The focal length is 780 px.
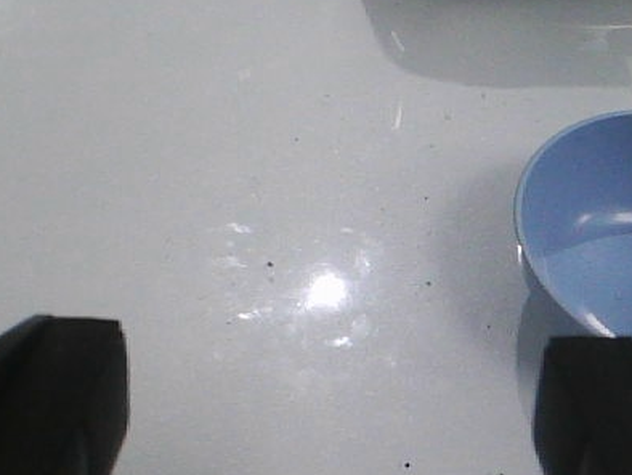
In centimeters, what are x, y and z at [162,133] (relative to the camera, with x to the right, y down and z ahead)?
(-8.6, -5.8, 44.4)

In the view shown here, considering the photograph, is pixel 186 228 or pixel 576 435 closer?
pixel 576 435

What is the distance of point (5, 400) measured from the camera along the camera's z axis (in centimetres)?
9.2

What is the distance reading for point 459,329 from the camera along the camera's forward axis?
0.36 m

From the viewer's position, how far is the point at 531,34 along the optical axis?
18.83 inches

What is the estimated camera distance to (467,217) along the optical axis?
401 millimetres

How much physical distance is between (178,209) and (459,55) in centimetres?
19.4

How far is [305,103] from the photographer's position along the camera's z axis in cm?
45.3

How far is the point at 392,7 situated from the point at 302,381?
10.34 inches

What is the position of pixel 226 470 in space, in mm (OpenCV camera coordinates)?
(-37, 96, 332)

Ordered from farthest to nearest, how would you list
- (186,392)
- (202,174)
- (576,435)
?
(202,174) → (186,392) → (576,435)

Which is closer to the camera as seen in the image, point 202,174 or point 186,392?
point 186,392

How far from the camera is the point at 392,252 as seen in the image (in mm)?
391

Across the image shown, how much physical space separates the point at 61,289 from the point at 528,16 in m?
0.32

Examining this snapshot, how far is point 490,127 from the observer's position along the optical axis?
436 millimetres

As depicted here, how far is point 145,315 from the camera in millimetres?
376

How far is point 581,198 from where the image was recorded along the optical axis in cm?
38.1

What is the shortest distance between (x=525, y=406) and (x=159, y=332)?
16.8 cm

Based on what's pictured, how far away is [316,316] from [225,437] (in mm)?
68

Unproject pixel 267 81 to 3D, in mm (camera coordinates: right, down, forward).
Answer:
(-29, -93, 465)

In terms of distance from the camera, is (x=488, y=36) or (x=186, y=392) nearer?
(x=186, y=392)

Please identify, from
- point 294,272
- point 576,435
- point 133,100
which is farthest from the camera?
point 133,100

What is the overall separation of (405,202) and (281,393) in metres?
0.12
